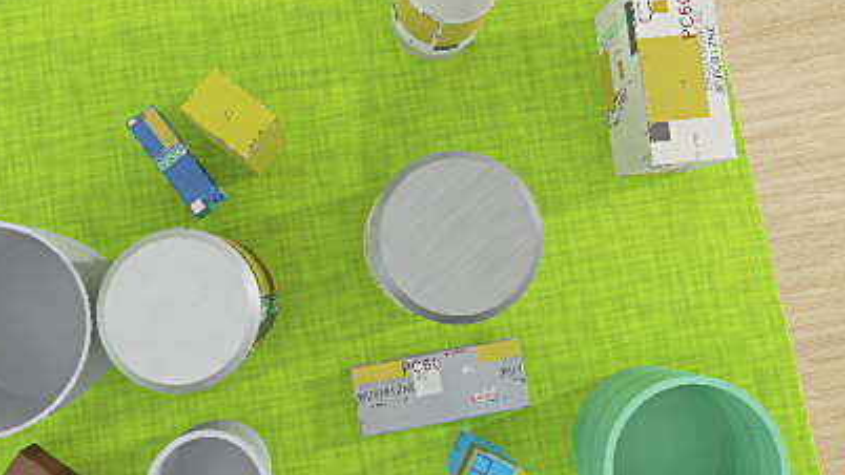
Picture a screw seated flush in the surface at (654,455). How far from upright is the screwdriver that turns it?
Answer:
around 0 deg
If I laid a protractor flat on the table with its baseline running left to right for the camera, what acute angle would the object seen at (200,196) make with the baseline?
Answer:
around 51 deg
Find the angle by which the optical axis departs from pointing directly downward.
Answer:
around 6 deg
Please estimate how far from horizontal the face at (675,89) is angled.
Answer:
around 0 deg
